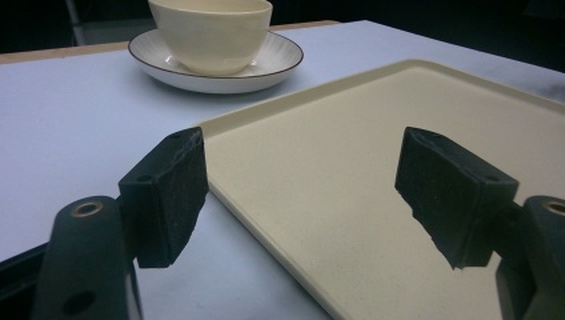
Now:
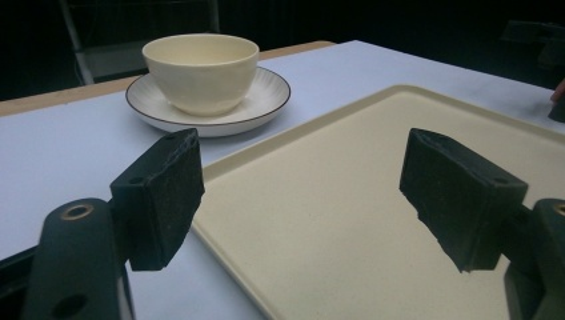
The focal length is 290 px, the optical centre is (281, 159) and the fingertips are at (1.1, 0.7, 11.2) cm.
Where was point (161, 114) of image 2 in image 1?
[166, 67]
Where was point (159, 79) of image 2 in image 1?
[164, 31]
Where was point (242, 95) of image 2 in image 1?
[252, 56]
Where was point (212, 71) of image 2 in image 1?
[222, 20]
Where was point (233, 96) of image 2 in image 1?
[243, 55]
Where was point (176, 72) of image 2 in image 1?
[183, 21]
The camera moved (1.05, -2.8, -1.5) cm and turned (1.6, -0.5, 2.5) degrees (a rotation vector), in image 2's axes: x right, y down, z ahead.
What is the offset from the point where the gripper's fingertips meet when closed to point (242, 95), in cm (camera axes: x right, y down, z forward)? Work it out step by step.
In image 1: (252, 56)
Lens distortion: small
With the camera's turn undone = (252, 56) rotated by (-1.6, 0.5, -2.5) degrees = (251, 66)
Shift in y = 66 - 95 = -29 px
Pixels from centre = 66 - 159 = -93 px
Depth = (focal length * move down - pixels from centre * move ahead) / shift = (290 * (-2.8) - (-93) * (-1.5)) / (-29) = (-812 - 139.5) / (-29) = -951.5 / (-29) = 32.8 cm
Right of the camera = (x - centre x) * depth / focal length = (242 - 281) * 32.8 / 290 = -4.4 cm
Down from the camera = (y - centre y) * depth / focal length = (95 - 159) * 32.8 / 290 = -7.2 cm
From the fingertips = (right, down, depth) - fingertips = (-4.4, -7.2, 32.8) - (1.1, 0.7, 11.2) = (-5.5, -7.9, 21.6) cm
Would the fingertips close on that exact spot? no
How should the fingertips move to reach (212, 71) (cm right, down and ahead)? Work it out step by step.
In image 1: (222, 20)
Lens distortion: small
With the camera's turn undone = (222, 20) rotated by (-1.6, 0.5, -2.5) degrees = (220, 33)
Shift in y = 33 - 71 = -38 px
Pixels from centre = 33 - 159 = -126 px
Depth = (focal length * move down - pixels from centre * move ahead) / shift = (290 * (-2.8) - (-126) * (-1.5)) / (-38) = (-812 - 189) / (-38) = -1001 / (-38) = 26.3 cm
Right of the camera = (x - centre x) * depth / focal length = (212 - 281) * 26.3 / 290 = -6.3 cm
Down from the camera = (y - centre y) * depth / focal length = (71 - 159) * 26.3 / 290 = -8.0 cm
From the fingertips = (right, down, depth) - fingertips = (-6.3, -8.0, 26.3) - (1.1, 0.7, 11.2) = (-7.4, -8.7, 15.1) cm
Would the fingertips close on that exact spot? no
